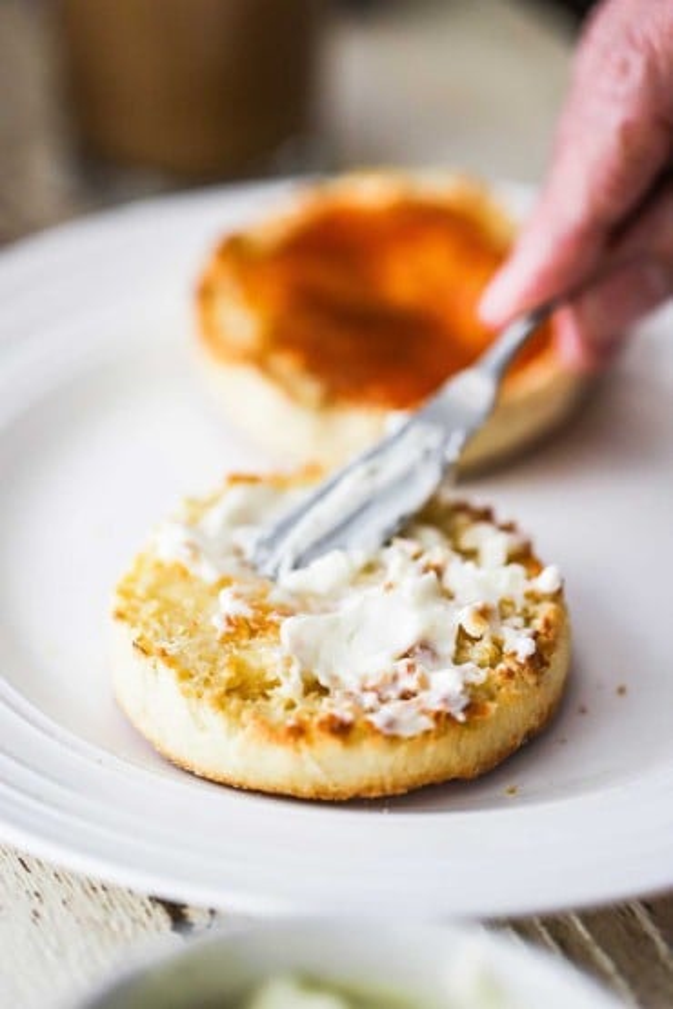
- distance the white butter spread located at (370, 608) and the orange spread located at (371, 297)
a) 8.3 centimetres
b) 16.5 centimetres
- b)
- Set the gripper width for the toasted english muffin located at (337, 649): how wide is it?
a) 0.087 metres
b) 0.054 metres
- a)
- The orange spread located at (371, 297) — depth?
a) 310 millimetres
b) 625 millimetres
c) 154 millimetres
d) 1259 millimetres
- b)
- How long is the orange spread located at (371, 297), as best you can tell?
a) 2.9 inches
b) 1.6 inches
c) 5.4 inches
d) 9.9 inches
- a)
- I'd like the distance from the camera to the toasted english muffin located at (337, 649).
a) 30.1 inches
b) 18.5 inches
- b)
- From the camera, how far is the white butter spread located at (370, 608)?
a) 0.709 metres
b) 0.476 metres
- b)
